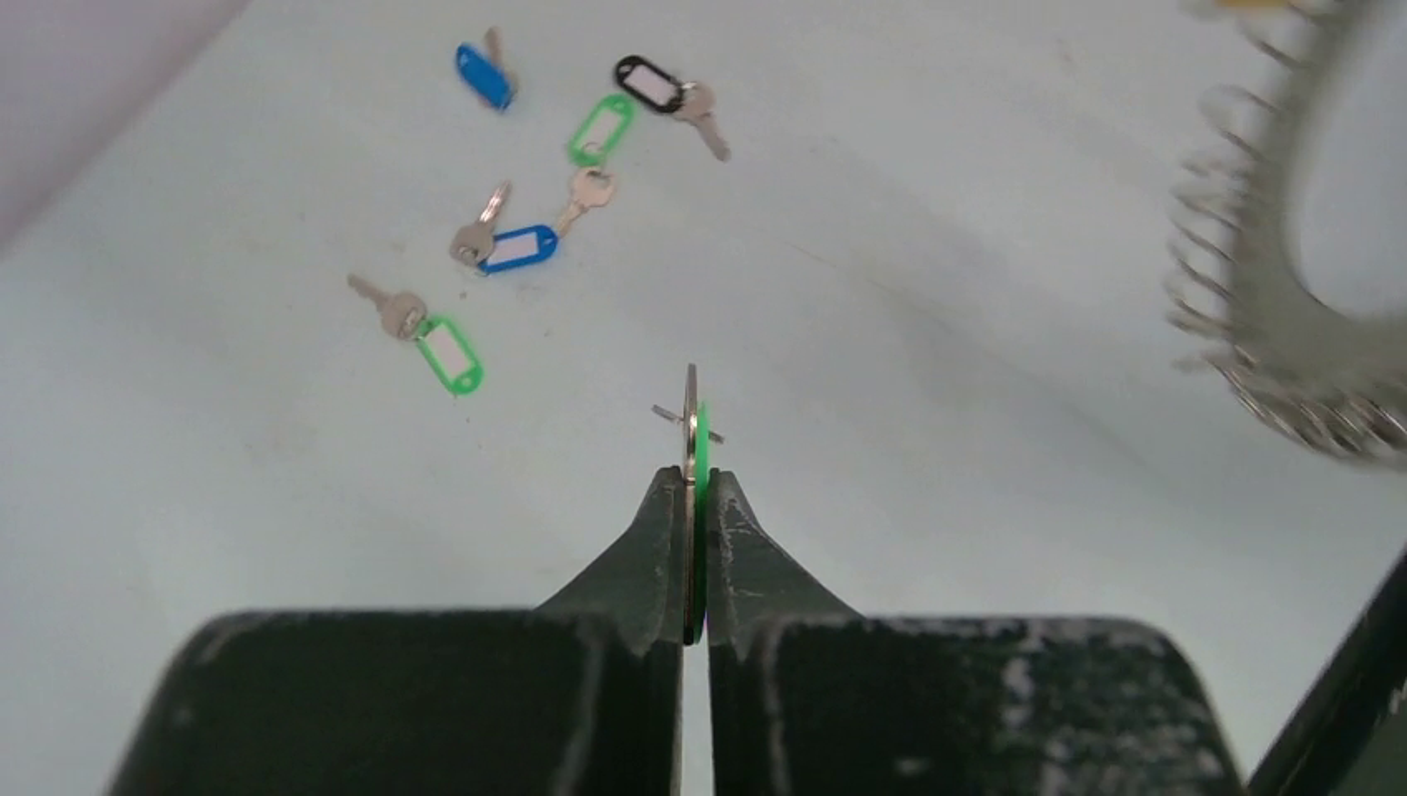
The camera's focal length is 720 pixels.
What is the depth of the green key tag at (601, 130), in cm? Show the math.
Physical size ≈ 5.0 cm
Opposite edges: (576, 165), (626, 97)
Size in pixels = sqrt((626 - 576)^2 + (165 - 97)^2) = 84 px
Depth = focal length * physical size / size in pixels = 720 * 5.0 / 84 = 42.9 cm
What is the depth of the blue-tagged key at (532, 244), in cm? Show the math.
Physical size ≈ 3.8 cm
Opposite edges: (492, 254), (558, 239)
Size in pixels = sqrt((558 - 492)^2 + (254 - 239)^2) = 68 px
Depth = focal length * physical size / size in pixels = 720 * 3.8 / 68 = 40.2 cm
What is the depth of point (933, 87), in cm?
40.1
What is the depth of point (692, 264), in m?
0.392
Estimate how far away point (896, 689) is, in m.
0.032
